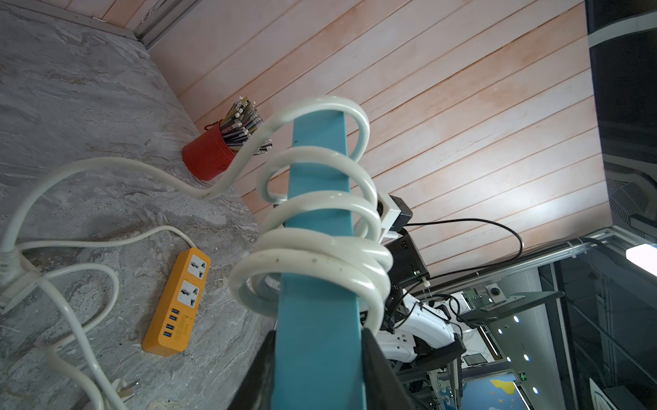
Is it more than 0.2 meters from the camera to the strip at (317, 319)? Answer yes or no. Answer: no
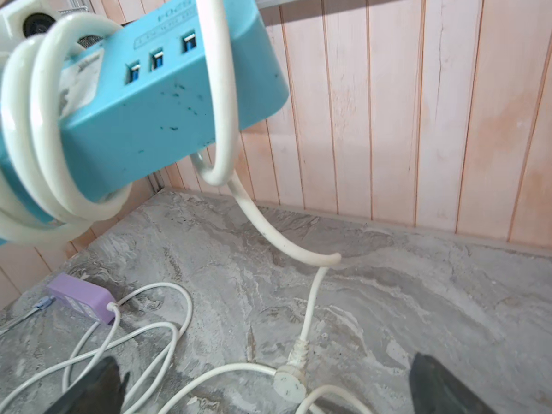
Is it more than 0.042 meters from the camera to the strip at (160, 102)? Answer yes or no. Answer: yes
